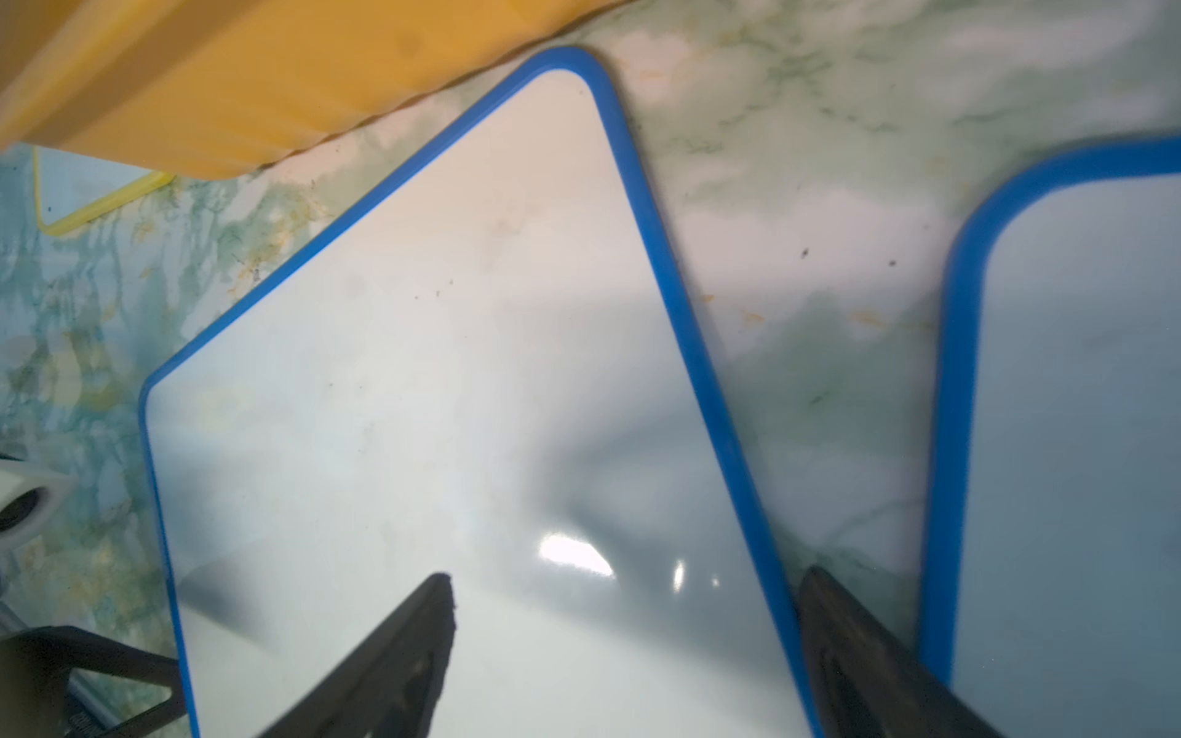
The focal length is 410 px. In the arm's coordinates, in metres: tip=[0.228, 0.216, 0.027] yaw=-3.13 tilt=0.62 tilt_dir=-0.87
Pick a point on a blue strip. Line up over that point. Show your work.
Blue strip: at (572, 59)
Going straight down, the gripper lands at: (642, 559)
Error right in the picture ≈ -0.021 m
Error up in the picture ≈ 0.132 m
Picture right, in the arm's axes = (cos(yaw), sin(yaw)) = (cos(-3.13), sin(-3.13)) = (-1.000, -0.012)
Picture up, in the arm's axes = (-sin(yaw), cos(yaw)) = (0.012, -1.000)
Move = error right · picture right + error up · picture up = -0.021 · (-1.000, -0.012) + 0.132 · (0.012, -1.000) = (0.023, -0.132) m
New position = tip + move = (0.228, 0.216) + (0.023, -0.132) = (0.251, 0.084) m
Distance to move = √(0.023² + (-0.132)²) = 0.134 m
Lined up before the move (within 0.02 m)? 0.134 ≥ 0.02, so no
